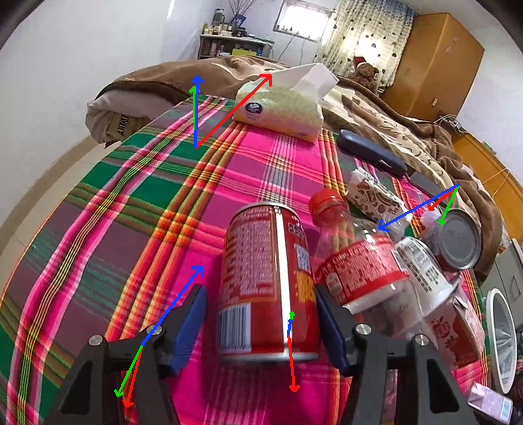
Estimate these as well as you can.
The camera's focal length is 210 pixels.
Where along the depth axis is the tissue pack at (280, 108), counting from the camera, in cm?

28.6 cm

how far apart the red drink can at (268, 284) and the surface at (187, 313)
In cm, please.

3.8 cm

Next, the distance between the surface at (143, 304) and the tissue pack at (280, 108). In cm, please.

29.3 cm

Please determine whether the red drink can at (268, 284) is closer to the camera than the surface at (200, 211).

yes

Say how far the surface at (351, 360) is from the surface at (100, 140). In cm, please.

76.5 cm

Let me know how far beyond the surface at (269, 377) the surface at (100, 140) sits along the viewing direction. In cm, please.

41.4 cm

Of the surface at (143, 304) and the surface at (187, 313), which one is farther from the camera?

the surface at (143, 304)

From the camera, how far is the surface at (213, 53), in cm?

179.4 cm

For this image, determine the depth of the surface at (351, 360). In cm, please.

5.6 cm

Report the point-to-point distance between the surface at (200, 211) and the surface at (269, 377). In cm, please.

13.2 cm

